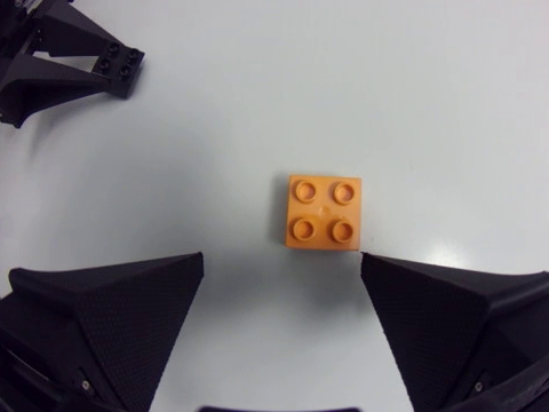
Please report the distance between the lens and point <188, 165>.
14.1 centimetres
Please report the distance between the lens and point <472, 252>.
11.3 centimetres
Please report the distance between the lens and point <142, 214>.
14.1 centimetres
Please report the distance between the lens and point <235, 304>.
12.8 centimetres
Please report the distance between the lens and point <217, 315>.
12.8 centimetres
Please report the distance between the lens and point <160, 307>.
7.6 centimetres
